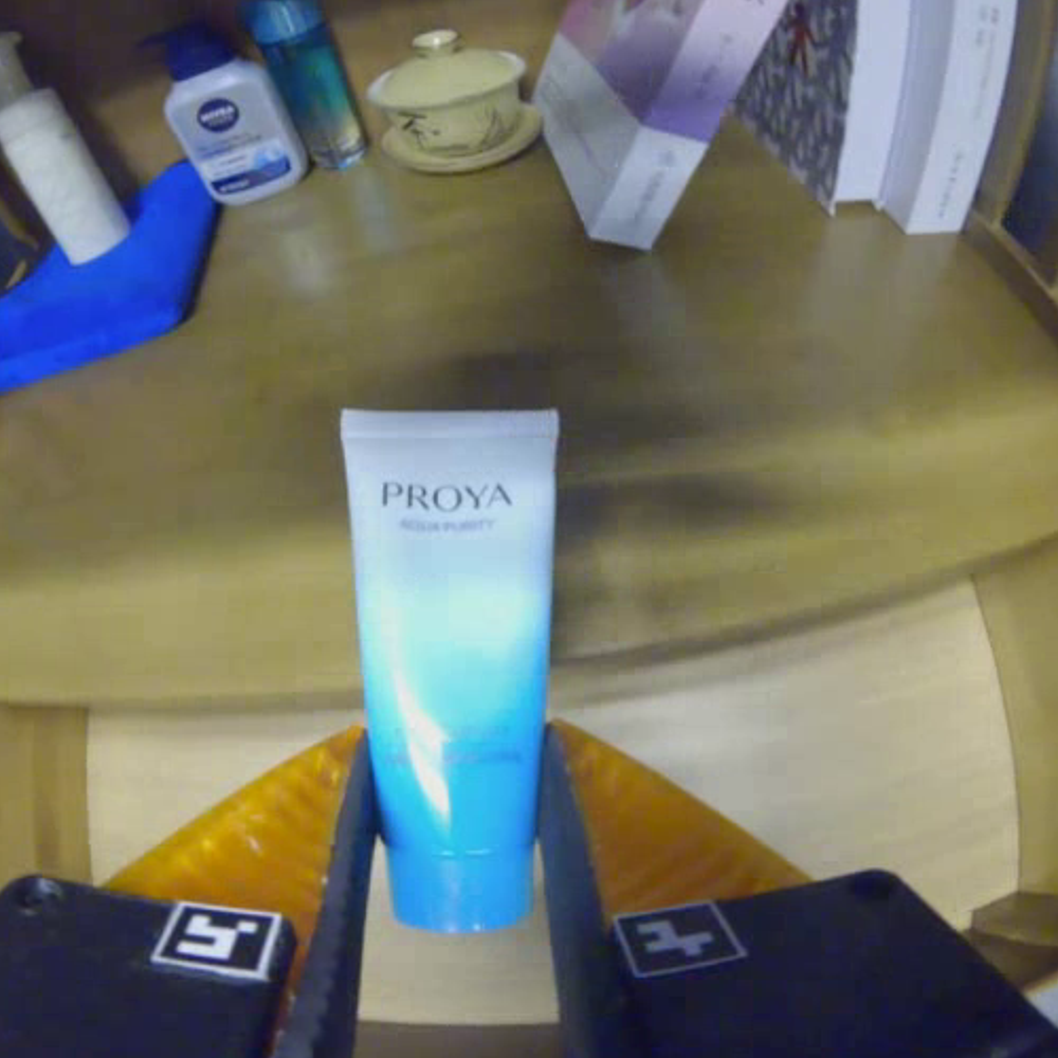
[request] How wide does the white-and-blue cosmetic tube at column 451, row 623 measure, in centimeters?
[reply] 3.5 centimeters
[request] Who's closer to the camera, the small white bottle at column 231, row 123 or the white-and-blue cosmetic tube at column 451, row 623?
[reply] The white-and-blue cosmetic tube
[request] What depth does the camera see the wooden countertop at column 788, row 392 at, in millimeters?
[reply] 223 millimeters
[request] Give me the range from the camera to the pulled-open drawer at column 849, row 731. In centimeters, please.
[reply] 25.0 centimeters
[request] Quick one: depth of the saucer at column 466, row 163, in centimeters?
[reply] 32.4 centimeters
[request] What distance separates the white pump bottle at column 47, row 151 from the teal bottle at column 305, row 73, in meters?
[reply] 0.157 meters
